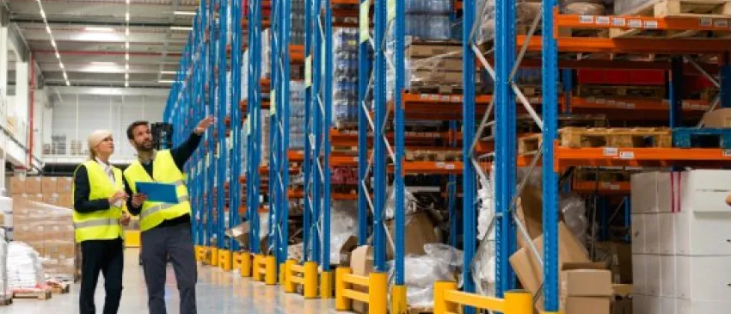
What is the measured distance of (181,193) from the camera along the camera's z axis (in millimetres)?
7159

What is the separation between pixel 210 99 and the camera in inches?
958

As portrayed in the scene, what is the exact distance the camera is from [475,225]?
27.1 ft

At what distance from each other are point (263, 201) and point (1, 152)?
1667cm

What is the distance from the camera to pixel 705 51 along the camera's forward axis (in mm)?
7802

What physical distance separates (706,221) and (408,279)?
352 cm

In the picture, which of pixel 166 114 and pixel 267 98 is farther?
pixel 166 114

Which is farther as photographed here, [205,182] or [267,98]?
[205,182]

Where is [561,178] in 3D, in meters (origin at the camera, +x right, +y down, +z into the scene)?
(1.66, 0.18, 9.53)

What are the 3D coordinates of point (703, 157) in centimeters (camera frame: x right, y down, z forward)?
(206, 0, 683)

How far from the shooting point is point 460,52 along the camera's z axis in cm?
936

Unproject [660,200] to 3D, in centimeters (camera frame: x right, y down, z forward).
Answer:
(182, 27, 696)

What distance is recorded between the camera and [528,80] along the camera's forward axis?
31.2ft

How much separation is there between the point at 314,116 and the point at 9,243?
390cm

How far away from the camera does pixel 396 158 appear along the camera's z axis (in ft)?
30.6

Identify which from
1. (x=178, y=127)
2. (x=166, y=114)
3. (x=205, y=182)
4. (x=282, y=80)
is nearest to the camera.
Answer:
(x=282, y=80)

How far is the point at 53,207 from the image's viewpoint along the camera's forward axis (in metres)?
15.5

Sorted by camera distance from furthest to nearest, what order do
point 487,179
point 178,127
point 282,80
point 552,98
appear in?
point 178,127, point 282,80, point 487,179, point 552,98

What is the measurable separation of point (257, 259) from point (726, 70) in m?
8.85

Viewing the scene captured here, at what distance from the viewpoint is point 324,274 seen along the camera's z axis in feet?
39.3

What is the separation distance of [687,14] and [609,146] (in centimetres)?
92

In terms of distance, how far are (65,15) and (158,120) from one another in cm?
1832

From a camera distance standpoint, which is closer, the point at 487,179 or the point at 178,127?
the point at 487,179
